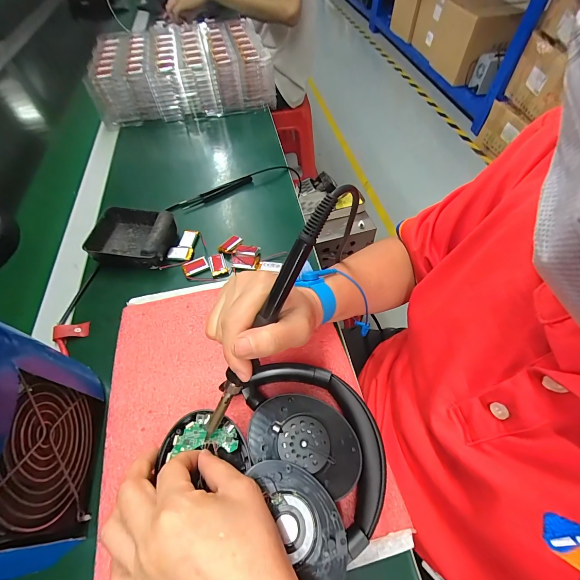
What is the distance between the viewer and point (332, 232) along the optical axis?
0.64 metres

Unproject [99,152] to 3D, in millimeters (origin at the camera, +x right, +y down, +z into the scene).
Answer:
(-369, -265, 580)

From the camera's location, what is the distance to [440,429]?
260 millimetres

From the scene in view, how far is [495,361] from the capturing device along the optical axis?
8.54 inches

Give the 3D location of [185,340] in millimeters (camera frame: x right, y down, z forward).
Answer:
(-112, 54, 320)

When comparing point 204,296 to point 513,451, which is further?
point 204,296

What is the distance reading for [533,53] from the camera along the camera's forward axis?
1453mm

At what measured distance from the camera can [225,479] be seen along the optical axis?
0.662ft

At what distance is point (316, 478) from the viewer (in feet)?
0.73

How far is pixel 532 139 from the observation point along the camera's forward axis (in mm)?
228

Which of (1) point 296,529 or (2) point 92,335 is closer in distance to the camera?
(1) point 296,529

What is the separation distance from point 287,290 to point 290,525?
0.16m

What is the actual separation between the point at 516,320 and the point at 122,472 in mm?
327

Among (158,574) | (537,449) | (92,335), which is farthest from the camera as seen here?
(92,335)

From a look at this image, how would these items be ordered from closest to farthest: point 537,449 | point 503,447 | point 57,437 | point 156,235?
point 537,449
point 503,447
point 57,437
point 156,235

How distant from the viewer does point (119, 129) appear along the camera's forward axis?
23.58 inches

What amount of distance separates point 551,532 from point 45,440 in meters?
0.34

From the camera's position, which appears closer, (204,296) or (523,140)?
(523,140)

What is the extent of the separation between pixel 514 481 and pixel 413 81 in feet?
8.80

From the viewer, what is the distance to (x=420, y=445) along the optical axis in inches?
11.83

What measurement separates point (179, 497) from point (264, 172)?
0.44 meters

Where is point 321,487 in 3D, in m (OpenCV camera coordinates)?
(0.023, 0.144, 0.218)

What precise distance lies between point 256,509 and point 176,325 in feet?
0.67
